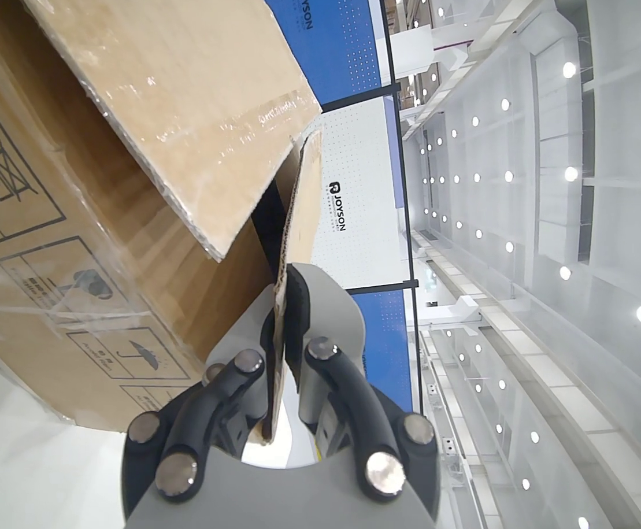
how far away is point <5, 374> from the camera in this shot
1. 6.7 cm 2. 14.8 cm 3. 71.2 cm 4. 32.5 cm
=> 2
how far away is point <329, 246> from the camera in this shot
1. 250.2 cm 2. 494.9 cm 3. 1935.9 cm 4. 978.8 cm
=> 1
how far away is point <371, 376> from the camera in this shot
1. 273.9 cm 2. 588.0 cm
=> 1
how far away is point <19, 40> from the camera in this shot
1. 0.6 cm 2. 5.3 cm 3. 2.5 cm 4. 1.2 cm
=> 2
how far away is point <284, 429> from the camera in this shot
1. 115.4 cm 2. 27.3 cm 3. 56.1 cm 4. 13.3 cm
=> 3
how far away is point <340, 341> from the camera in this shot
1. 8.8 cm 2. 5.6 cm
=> 1
